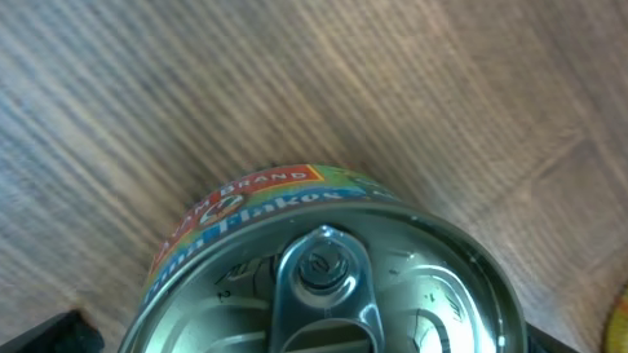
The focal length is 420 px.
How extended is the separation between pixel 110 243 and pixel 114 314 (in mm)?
18

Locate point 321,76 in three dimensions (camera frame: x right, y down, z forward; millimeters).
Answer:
(1, -22, 95)

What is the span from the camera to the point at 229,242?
0.231ft

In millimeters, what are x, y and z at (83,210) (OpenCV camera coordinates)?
(-51, 7, 89)

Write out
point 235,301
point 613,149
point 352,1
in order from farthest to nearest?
point 613,149 → point 352,1 → point 235,301

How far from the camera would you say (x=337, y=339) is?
0.076 m

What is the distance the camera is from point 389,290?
7.7cm

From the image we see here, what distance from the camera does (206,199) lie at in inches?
3.59

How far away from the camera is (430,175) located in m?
0.108

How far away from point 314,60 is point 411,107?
2.6 cm

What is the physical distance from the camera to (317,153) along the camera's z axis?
3.90 inches

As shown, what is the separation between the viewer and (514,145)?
111 mm

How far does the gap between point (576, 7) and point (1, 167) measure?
0.137 m

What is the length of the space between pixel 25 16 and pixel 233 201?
0.054m

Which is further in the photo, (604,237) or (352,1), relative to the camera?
(604,237)

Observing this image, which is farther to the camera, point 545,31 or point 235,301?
point 545,31

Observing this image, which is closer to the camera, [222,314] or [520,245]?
[222,314]

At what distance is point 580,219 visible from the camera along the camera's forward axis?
0.402ft

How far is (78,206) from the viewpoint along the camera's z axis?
8.8 centimetres

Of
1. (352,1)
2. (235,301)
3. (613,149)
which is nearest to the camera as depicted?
(235,301)

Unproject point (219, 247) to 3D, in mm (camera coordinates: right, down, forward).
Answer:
(-16, 12, 70)

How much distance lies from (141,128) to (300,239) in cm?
4.4

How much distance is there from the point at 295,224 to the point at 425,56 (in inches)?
2.13
